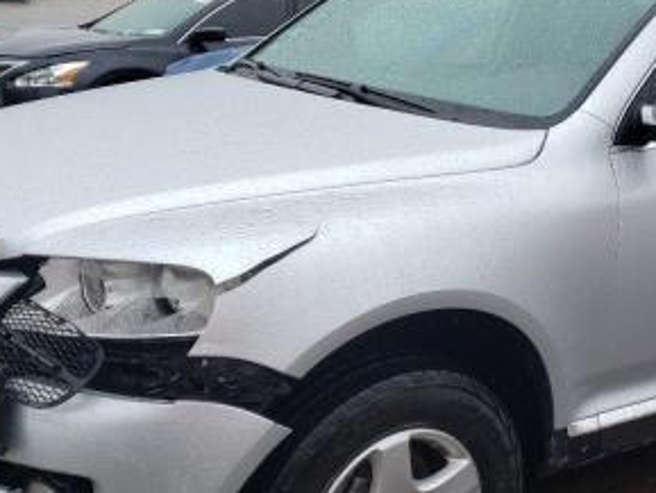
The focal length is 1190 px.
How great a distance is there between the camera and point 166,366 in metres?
2.33

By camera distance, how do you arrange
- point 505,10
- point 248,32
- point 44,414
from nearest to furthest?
point 44,414 < point 505,10 < point 248,32

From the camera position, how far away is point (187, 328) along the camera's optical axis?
235 cm

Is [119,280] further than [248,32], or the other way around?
[248,32]

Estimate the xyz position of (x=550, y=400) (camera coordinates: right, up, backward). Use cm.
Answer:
(55, -38, -291)

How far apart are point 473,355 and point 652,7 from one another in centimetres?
108

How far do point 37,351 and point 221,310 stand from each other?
363 mm

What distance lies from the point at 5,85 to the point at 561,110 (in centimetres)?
731

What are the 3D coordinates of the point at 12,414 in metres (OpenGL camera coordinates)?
(-0.59, -0.32, -2.35)

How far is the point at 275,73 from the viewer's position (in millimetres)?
3743

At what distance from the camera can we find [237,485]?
2.38 m

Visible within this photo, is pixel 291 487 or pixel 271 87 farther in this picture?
pixel 271 87

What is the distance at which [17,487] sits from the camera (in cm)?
239

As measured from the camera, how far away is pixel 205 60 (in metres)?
9.01

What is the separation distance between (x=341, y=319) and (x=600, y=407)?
3.06 ft

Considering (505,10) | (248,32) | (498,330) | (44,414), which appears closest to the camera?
(44,414)

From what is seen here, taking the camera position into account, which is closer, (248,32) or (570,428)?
(570,428)

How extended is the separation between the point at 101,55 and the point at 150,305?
7.43 meters

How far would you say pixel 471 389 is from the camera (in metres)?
2.71

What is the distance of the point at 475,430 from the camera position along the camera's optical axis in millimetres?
2729

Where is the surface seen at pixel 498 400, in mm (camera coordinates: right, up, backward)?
(404, -368, -2811)

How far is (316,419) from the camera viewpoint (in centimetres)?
249

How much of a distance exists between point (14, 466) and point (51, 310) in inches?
12.3
